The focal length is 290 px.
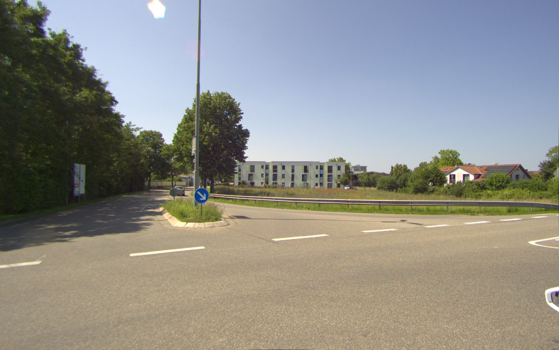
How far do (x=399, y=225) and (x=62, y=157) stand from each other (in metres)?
21.4

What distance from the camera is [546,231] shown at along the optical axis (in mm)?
9168

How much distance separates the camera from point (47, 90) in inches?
668

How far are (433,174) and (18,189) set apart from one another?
2659 inches

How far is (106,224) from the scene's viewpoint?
10187 mm

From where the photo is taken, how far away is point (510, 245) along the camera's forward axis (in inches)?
266

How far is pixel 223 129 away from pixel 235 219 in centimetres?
2680

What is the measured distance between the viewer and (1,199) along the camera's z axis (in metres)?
14.1

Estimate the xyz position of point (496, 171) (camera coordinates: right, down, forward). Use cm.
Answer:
(3848, -101, 5131)

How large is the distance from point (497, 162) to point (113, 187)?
7622 centimetres

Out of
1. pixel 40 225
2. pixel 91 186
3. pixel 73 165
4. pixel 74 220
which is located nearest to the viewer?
pixel 40 225

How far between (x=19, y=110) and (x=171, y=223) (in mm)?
10508

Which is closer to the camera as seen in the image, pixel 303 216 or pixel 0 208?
pixel 303 216

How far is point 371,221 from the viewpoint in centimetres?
1129

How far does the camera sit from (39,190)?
17.2 m

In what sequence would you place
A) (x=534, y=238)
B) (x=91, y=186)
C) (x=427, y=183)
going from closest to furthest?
(x=534, y=238) → (x=91, y=186) → (x=427, y=183)

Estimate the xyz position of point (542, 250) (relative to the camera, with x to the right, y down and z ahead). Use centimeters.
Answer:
(584, 157, 642)

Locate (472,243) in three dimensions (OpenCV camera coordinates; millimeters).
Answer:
(4688, 1577, 7036)

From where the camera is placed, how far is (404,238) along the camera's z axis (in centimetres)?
787

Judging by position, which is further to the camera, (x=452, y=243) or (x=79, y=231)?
(x=79, y=231)

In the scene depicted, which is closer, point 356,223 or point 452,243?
point 452,243

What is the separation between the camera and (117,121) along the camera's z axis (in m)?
27.1

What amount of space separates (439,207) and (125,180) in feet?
150
